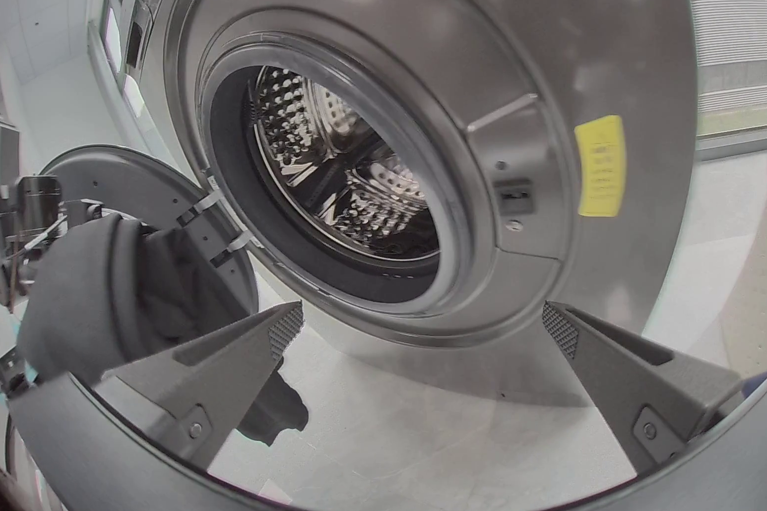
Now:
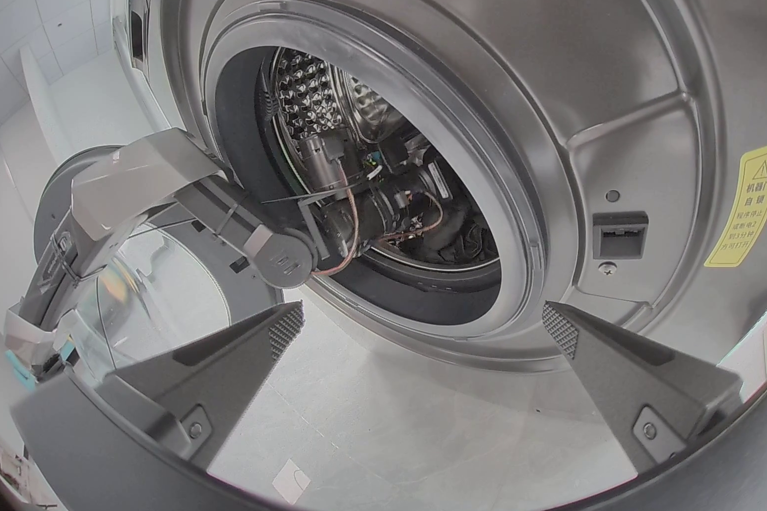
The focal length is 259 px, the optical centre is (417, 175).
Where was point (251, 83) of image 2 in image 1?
[240, 94]
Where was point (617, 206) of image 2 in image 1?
[506, 173]
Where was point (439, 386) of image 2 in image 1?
[410, 381]
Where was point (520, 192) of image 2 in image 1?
[439, 166]
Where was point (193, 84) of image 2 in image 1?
[189, 92]
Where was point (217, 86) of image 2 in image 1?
[215, 94]
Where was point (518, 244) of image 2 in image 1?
[445, 208]
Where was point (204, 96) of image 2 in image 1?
[201, 103]
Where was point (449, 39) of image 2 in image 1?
[389, 67]
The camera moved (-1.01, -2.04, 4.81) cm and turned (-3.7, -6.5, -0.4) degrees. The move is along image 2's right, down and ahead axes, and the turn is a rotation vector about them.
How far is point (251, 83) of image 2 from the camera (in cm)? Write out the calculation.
Same point in image 1: (240, 94)
Lens distortion: too large to triangulate
Estimated depth ≈ 20.8 cm
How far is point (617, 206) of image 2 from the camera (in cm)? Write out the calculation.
Same point in image 1: (506, 173)
Lens distortion: too large to triangulate
Estimated depth ≈ 8.0 cm
